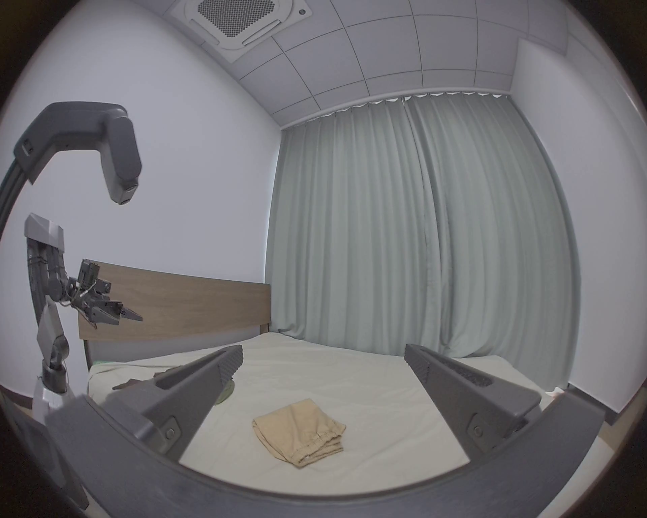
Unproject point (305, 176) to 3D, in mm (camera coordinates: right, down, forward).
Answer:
(-178, -881, 1743)

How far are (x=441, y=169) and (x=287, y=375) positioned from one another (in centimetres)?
181.5

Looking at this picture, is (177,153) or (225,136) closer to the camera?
(177,153)

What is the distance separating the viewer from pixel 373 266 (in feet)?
4.421

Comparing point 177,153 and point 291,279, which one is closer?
point 177,153

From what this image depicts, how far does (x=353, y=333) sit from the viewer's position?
4.368 feet

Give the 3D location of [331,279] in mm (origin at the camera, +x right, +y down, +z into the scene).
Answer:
(70, 167, 1448)

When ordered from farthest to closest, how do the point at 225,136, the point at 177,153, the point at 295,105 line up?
the point at 295,105, the point at 225,136, the point at 177,153

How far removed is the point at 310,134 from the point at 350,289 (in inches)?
72.69

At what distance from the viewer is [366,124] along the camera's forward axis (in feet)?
5.074

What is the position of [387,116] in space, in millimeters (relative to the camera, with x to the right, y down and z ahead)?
(676, -1484, 1438)

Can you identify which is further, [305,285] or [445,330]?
[305,285]

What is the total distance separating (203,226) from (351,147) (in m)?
1.542

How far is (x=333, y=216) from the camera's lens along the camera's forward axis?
151.6 centimetres

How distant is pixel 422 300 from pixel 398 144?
54.45 inches

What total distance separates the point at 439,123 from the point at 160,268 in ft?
8.241

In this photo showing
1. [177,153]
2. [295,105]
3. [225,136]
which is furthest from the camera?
[295,105]

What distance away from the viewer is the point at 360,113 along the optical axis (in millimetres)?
1604

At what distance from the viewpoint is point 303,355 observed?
1119mm

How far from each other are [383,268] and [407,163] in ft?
3.126

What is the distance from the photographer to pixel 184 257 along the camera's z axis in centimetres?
101.4

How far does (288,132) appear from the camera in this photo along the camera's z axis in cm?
199.3

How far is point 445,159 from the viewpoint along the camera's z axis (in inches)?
45.20
